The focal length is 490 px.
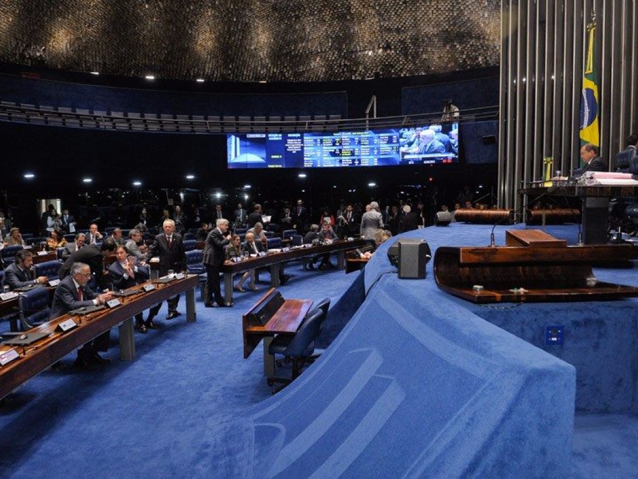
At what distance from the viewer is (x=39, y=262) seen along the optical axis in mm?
8668

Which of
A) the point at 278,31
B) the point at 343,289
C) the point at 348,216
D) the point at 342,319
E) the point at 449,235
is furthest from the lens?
the point at 278,31

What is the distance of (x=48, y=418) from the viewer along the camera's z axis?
387cm

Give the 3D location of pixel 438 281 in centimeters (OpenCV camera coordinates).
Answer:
(71, 25, 289)

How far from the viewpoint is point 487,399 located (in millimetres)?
1537

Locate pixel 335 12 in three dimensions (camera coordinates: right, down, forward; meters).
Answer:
(0.52, -7.10, 15.29)

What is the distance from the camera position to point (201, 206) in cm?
1658

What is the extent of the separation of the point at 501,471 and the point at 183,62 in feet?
57.2

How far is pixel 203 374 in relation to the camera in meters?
4.85

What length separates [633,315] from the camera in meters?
2.42

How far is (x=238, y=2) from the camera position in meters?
14.6

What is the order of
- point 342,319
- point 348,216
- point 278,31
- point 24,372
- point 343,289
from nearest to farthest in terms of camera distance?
point 24,372 → point 342,319 → point 343,289 → point 348,216 → point 278,31

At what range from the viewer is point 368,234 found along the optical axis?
10830 mm

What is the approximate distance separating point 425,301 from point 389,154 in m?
12.4

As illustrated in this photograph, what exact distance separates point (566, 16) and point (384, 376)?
10301mm

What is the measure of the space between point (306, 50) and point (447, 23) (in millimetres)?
4678

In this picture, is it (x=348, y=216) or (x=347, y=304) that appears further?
(x=348, y=216)

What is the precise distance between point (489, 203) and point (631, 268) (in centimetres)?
1174

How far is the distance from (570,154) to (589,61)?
2577mm

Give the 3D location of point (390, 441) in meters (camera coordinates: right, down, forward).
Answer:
(0.27, 0.78, 1.88)

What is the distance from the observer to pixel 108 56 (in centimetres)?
1601

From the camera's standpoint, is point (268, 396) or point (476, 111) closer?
point (268, 396)

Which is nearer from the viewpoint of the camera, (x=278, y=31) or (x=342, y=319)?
(x=342, y=319)
